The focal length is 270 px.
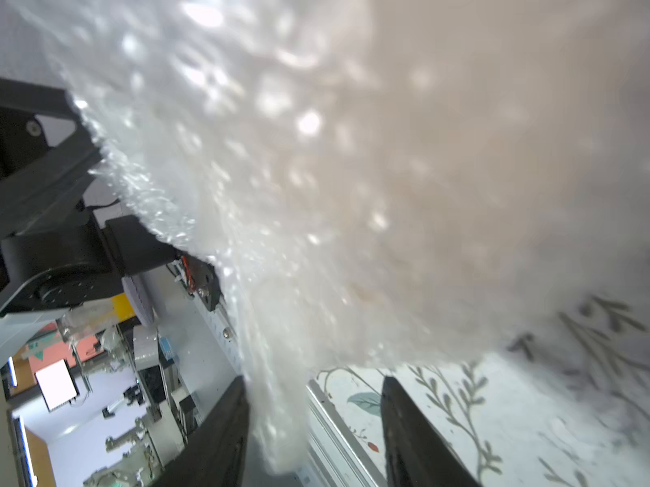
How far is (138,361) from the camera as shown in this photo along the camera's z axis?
631 millimetres

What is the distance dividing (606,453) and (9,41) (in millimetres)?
658

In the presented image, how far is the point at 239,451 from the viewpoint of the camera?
0.280 feet

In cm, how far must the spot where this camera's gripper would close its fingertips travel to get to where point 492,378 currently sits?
7.0

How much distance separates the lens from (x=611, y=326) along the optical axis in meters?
0.081

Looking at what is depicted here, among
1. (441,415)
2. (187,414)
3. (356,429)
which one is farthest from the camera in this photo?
(187,414)

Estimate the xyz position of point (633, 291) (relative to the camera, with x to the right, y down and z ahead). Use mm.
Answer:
(82, 12, 76)

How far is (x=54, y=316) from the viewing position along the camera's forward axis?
25.7 centimetres

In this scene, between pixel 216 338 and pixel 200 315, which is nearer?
pixel 216 338

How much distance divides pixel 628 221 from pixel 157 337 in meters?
0.781

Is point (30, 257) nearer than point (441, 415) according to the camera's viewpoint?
No

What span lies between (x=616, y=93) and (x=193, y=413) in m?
0.791

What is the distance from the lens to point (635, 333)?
0.078m

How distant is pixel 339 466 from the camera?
219mm

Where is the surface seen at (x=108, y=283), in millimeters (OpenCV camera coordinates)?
(-215, 36, 262)

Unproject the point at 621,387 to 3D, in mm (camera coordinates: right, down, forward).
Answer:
(87, 39, 84)

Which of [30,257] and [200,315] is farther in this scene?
[200,315]

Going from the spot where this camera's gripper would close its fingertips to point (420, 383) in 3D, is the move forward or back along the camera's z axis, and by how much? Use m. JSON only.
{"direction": "forward", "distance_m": 0.040}

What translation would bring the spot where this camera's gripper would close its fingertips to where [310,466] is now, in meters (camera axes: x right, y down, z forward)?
(-0.011, 0.144, 0.160)

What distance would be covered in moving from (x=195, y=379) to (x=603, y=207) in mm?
619

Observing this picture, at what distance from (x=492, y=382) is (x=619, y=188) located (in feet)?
0.248

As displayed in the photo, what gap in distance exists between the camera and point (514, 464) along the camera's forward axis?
11.5 cm

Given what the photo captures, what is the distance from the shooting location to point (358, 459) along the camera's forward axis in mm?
195

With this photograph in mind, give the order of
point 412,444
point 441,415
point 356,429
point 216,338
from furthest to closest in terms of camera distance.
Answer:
1. point 216,338
2. point 356,429
3. point 441,415
4. point 412,444

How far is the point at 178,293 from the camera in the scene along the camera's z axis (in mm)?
424

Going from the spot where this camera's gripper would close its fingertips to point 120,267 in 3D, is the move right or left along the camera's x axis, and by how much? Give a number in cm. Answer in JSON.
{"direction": "left", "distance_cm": 20.3}

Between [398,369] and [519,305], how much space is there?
69 mm
